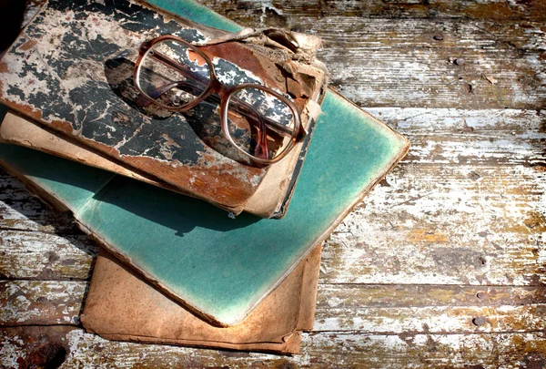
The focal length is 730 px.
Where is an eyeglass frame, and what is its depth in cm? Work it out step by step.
Position in the image: (220, 93)
Edges: (138, 49), (302, 140)
Size in pixels = √((302 - 138)² + (140 - 49)²) = 188 px
Real size ≈ 13.6 cm
Depth = focal length × real size / size in pixels = 730 × 13.6 / 188 = 52.8 cm
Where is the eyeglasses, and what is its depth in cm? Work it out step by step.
Position in the image: (237, 104)
Edges: (139, 53), (296, 142)
Size in pixels = √((296 - 139)² + (142 - 53)²) = 180 px
Real size ≈ 13.2 cm
Depth = focal length × real size / size in pixels = 730 × 13.2 / 180 = 53.5 cm
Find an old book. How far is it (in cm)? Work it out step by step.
Position in the image: (187, 326)
Edges: (85, 308), (312, 315)
Size in pixels = √((312 - 85)² + (315 - 308)²) = 227 px
Real size ≈ 18.3 cm
Depth = focal length × real size / size in pixels = 730 × 18.3 / 227 = 58.9 cm
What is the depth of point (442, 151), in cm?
64.6
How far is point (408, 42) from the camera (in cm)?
67.6
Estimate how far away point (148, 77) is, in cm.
54.2
